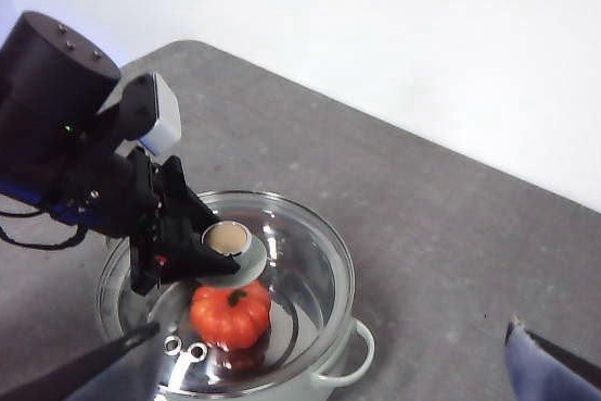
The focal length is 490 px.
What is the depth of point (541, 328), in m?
0.615
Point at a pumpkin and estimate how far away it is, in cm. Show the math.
Pixel: (231, 315)
Endpoints: (191, 323), (269, 315)
Size in the image = √((269 - 191)² + (323 - 315)²) = 78 px
Real size ≈ 7.6 cm
Depth = focal length · real size / size in the image = 490 · 7.6 / 78 = 47.7 cm
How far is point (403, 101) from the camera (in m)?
0.839
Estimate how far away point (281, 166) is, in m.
0.780
